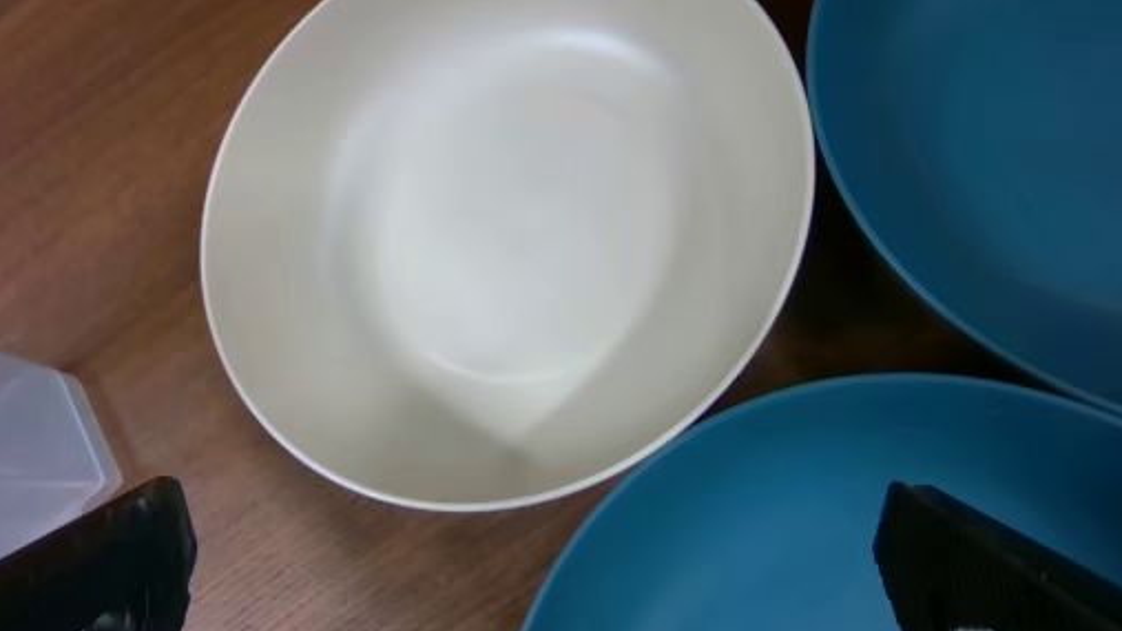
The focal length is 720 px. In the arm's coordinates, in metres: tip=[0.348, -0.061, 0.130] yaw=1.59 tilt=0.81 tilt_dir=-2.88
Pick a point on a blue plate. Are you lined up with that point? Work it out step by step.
Blue plate: at (715, 561)
Where the gripper would land, going straight down: (650, 515)
Error right in the image ≈ 0.015 m
Error up in the image ≈ -0.012 m
Image right, in the arm's axes = (cos(yaw), sin(yaw)) = (cos(1.59), sin(1.59)) = (-0.019, 1.000)
Image up, in the arm's axes = (-sin(yaw), cos(yaw)) = (-1.000, -0.019)
Move = error right × image right + error up × image up = 0.015 × (-0.019, 1.000) + (-0.012) × (-1.000, -0.019) = (0.012, 0.015) m
Target = tip + move = (0.348, -0.061) + (0.012, 0.015) = (0.360, -0.046) m
Length of the move = √(0.012² + 0.015²) = 0.019 m
Lined up (within 0.02 m)? 0.019 < 0.02, so yes
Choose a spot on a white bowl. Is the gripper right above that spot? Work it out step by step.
White bowl: at (512, 180)
Where the gripper would land, going straight down: (650, 515)
Error right in the image ≈ -0.054 m
Error up in the image ≈ 0.120 m
Image right, in the arm's axes = (cos(yaw), sin(yaw)) = (cos(1.59), sin(1.59)) = (-0.019, 1.000)
Image up, in the arm's axes = (-sin(yaw), cos(yaw)) = (-1.000, -0.019)
Move = error right × image right + error up × image up = -0.054 × (-0.019, 1.000) + 0.120 × (-1.000, -0.019) = (-0.119, -0.056) m
Target = tip + move = (0.348, -0.061) + (-0.119, -0.056) = (0.229, -0.117) m
Length of the move = √((-0.119)² + (-0.056)²) = 0.132 m
Lined up (within 0.02 m)? 0.132 ≥ 0.02, so no
